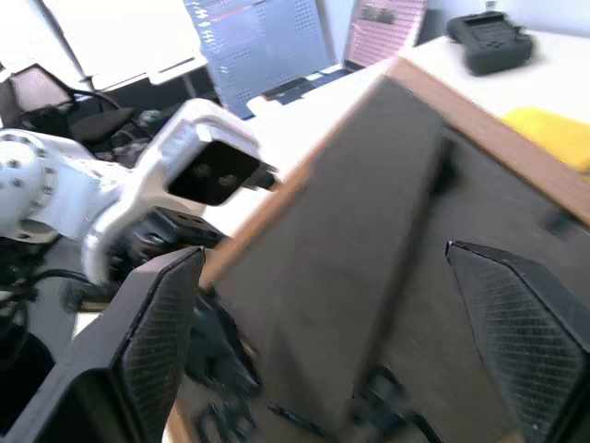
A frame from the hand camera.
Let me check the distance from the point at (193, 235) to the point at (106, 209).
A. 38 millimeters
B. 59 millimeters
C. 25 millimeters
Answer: B.
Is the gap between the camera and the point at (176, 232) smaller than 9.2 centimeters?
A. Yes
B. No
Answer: B.
